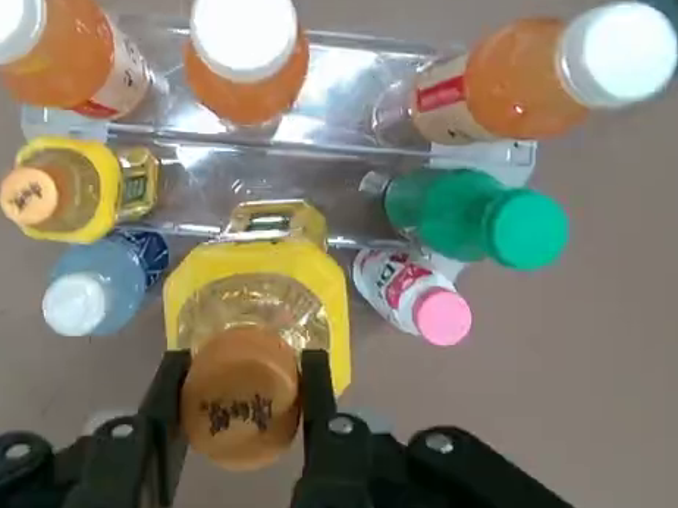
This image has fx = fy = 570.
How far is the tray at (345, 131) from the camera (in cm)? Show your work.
Actual span ≈ 34.6 cm
Opposite edges: (22, 115), (534, 157)
Apparent span = √((534 - 22)² + (157 - 115)²) = 514 px
Depth = focal length · actual span / apparent span = 570 · 34.6 / 514 = 38.4 cm
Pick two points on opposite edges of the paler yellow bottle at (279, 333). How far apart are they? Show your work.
Actual span ≈ 5.8 cm
Opposite edges: (168, 341), (348, 329)
Apparent span = √((348 - 168)² + (341 - 329)²) = 180 px
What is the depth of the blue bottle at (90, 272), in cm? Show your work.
Actual span ≈ 6.4 cm
Opposite edges: (64, 254), (139, 305)
Apparent span = √((139 - 64)² + (305 - 254)²) = 91 px
Depth = focal length · actual span / apparent span = 570 · 6.4 / 91 = 40.1 cm
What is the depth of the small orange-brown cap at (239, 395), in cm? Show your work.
Actual span ≈ 3.1 cm
Opposite edges: (239, 328), (239, 469)
Apparent span = 469 - 328 = 141 px
Depth = focal length · actual span / apparent span = 570 · 3.1 / 141 = 12.5 cm
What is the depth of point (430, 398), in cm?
60.7
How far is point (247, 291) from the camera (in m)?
0.17
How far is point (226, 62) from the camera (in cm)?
20.9
